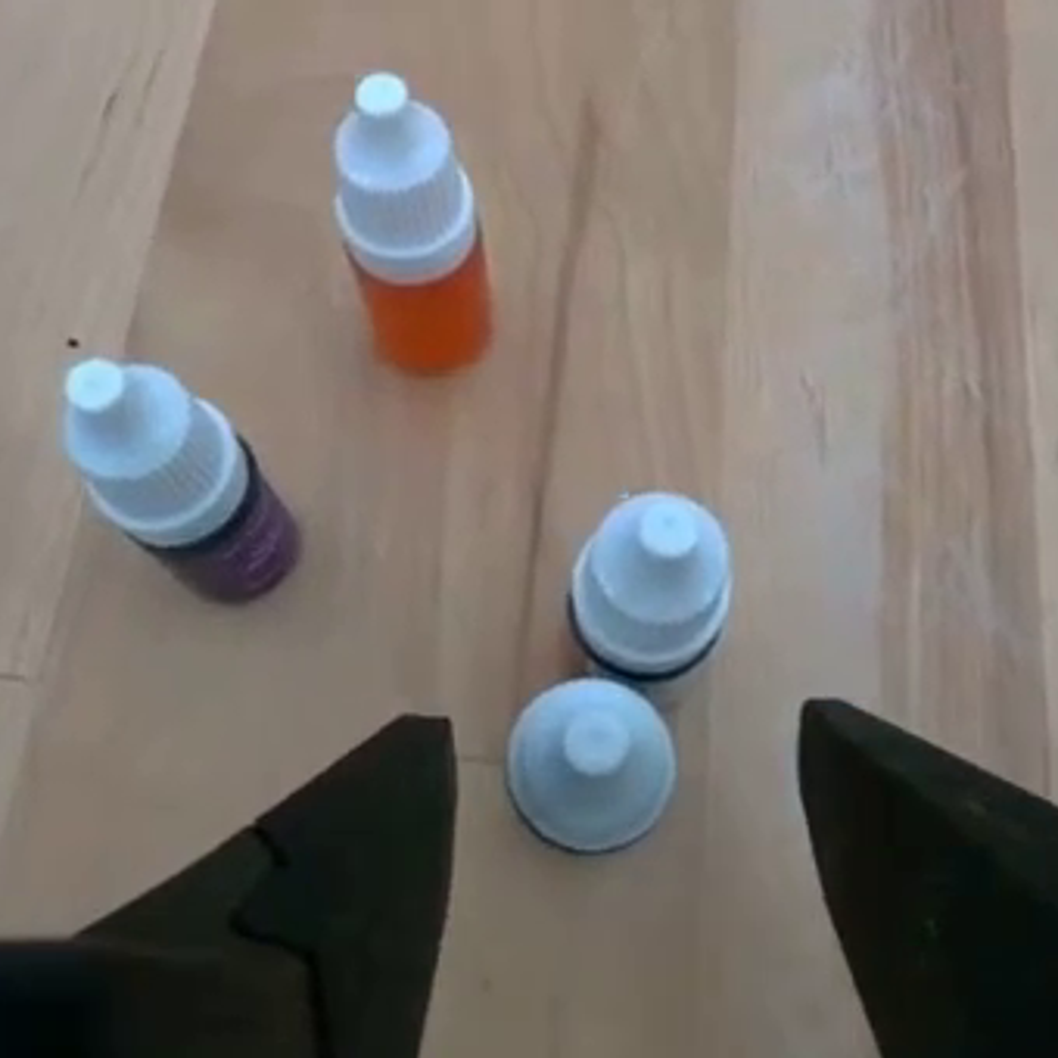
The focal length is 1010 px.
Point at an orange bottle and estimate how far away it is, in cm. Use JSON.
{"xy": [409, 216], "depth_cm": 12.3}
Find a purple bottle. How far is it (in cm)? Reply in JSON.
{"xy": [160, 452], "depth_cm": 10.9}
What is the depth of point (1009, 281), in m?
0.160
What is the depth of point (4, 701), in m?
0.141
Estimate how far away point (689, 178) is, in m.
0.166
